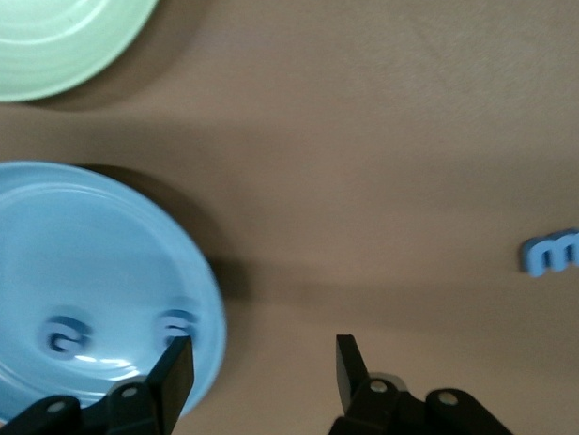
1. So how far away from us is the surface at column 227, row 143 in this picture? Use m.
0.214 m
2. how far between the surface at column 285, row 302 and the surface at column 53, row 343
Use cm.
16.0 cm
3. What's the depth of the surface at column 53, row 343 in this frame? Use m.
0.245 m
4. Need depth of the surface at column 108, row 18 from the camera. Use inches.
7.2 in
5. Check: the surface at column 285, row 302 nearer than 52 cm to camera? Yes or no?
Yes
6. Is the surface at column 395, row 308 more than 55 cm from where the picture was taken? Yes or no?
No
